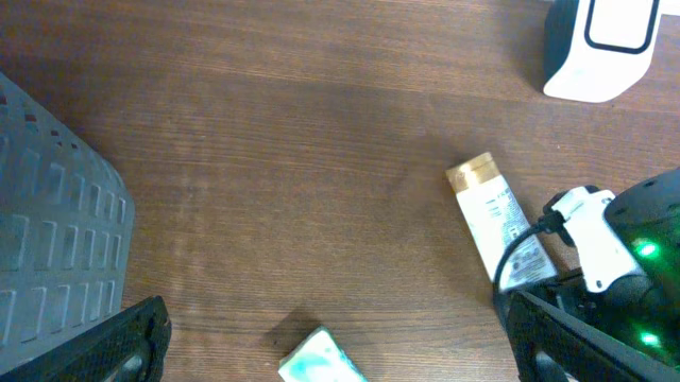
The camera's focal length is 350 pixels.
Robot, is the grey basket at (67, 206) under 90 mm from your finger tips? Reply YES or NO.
NO
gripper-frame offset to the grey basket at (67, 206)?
172 mm to the left; 30 mm down; 117 mm forward
